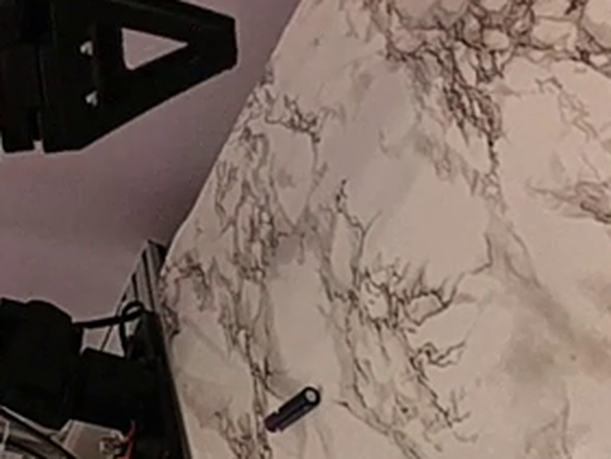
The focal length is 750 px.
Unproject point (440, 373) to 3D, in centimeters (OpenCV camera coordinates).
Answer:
(5.8, 6.1, 31.3)

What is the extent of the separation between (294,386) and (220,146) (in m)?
0.389

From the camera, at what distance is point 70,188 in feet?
2.451

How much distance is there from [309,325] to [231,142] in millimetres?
280

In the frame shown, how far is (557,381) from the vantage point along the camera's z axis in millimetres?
253

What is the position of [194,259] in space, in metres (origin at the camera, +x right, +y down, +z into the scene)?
(-0.096, 0.026, 0.647)

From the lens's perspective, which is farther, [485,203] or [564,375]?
[485,203]

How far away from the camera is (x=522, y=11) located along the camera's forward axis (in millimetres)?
349

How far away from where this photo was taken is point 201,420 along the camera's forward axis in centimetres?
51.9

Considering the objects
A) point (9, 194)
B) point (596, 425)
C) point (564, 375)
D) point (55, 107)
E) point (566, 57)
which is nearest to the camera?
point (596, 425)

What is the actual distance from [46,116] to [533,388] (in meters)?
0.217

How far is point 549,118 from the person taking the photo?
30.7 centimetres

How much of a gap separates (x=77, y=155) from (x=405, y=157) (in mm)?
438

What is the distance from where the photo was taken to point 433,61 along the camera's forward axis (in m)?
0.407

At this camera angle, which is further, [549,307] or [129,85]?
[129,85]

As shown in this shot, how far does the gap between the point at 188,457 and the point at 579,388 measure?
345 mm

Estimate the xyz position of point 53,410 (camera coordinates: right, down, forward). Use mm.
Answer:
(-197, 136, 548)

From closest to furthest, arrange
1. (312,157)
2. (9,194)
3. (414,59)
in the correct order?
(414,59)
(312,157)
(9,194)

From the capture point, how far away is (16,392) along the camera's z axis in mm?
525

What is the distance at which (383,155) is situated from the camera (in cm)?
42.1

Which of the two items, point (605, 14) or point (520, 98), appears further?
point (520, 98)

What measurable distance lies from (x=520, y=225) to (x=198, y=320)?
341 mm

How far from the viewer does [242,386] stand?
1.563 feet
